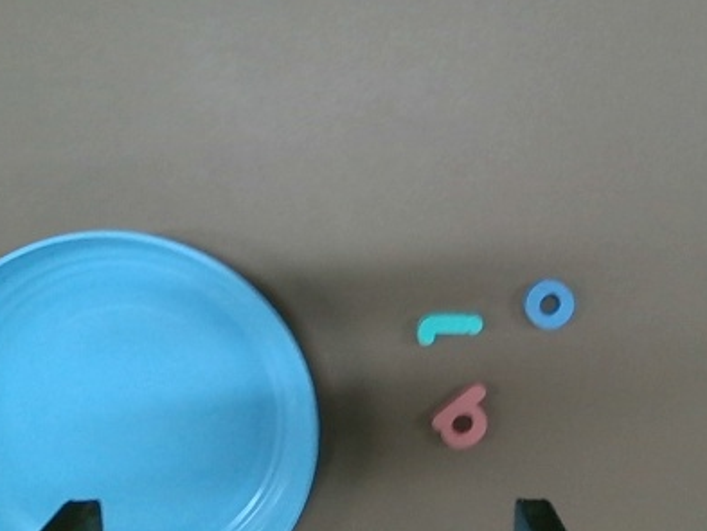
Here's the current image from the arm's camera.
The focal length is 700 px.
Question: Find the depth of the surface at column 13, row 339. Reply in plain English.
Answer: The camera is separated from the surface at column 13, row 339 by 34.7 centimeters.

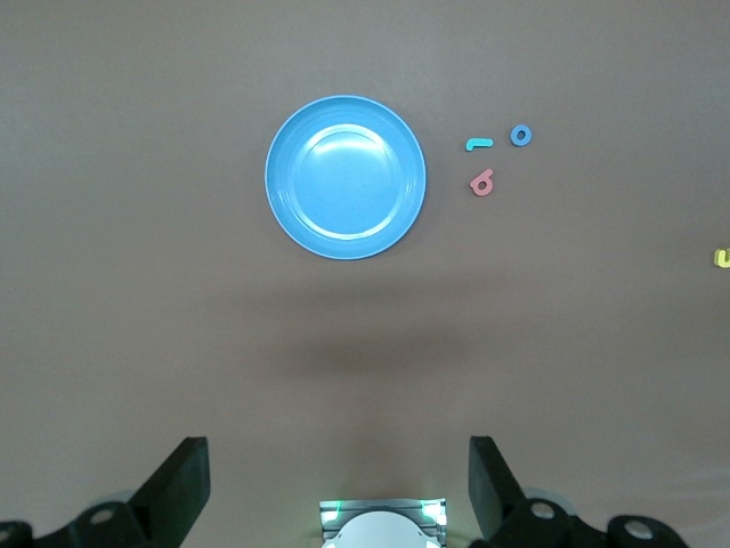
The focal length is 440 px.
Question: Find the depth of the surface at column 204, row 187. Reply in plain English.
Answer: The camera is separated from the surface at column 204, row 187 by 57.1 centimeters.

